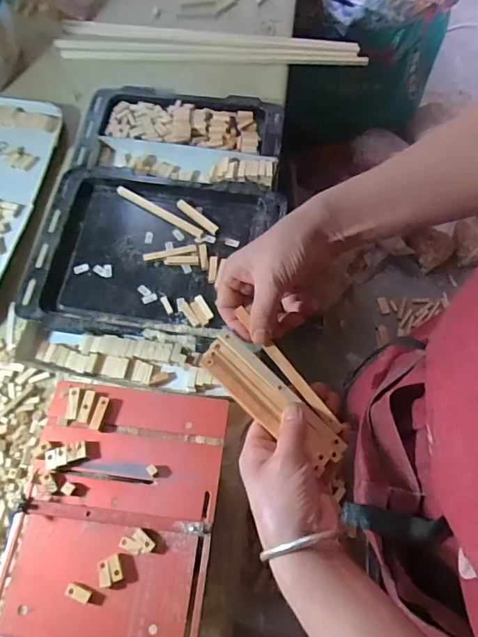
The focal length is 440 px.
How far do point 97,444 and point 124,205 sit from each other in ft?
1.243

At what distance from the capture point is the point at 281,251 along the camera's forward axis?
386 mm

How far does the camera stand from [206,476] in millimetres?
457

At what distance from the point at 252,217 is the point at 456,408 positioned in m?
0.474

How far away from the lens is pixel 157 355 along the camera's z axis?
0.607m

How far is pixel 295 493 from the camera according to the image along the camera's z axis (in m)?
0.328

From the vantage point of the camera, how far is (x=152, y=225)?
0.679 metres

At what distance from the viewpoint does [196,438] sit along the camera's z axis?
47.5 centimetres

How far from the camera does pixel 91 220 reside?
67.7cm

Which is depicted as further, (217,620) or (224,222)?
(224,222)

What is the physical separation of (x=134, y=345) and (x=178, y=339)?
67 mm

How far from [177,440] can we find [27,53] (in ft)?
2.827

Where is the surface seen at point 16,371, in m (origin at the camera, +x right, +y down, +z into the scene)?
(-0.316, 0.076, 0.631)

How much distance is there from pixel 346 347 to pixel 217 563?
34.34 inches

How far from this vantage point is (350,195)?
14.90 inches

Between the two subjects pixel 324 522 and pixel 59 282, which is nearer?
pixel 324 522

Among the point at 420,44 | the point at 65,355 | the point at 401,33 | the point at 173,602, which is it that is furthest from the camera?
the point at 420,44

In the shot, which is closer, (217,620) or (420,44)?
(217,620)

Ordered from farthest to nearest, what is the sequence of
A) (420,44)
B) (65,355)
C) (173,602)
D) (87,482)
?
(420,44)
(65,355)
(87,482)
(173,602)

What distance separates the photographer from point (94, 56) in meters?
0.900

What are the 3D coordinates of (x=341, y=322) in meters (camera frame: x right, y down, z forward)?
(0.304, 0.011, 1.318)

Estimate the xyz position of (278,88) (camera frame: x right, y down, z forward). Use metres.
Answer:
(0.082, -0.481, 0.929)

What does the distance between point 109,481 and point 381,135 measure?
48.69 inches
